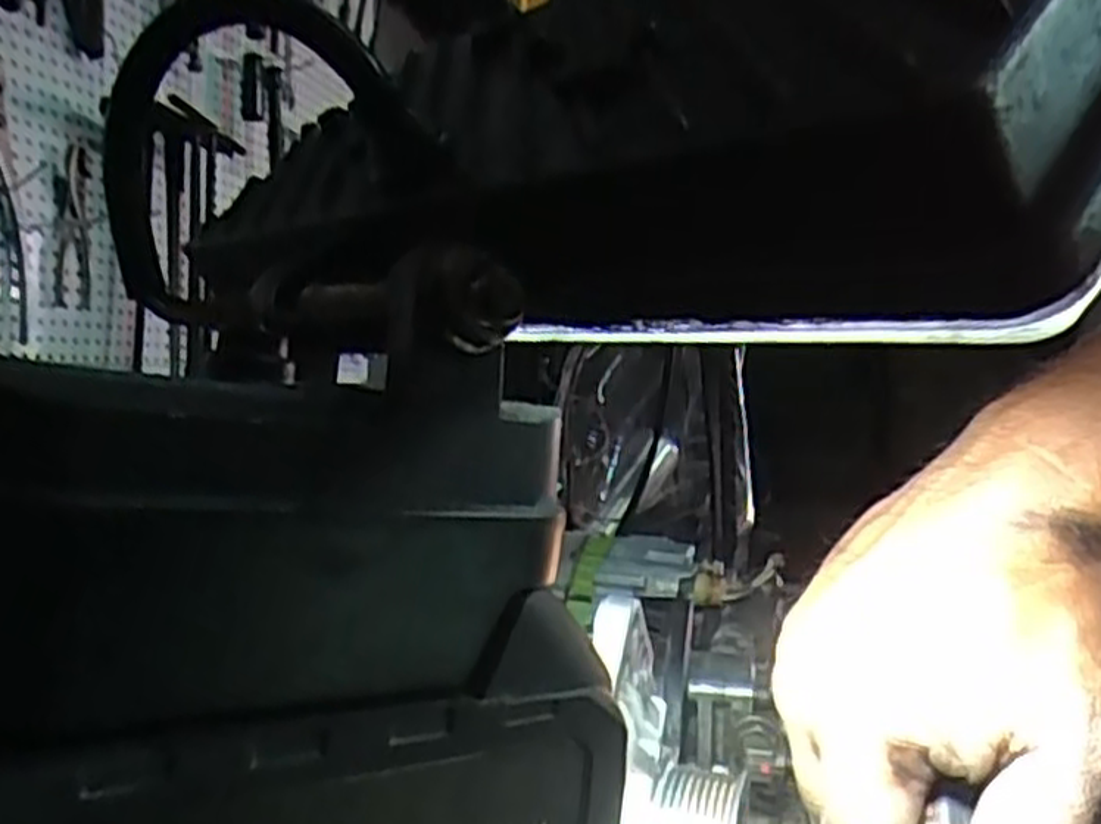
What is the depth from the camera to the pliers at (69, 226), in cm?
94.1
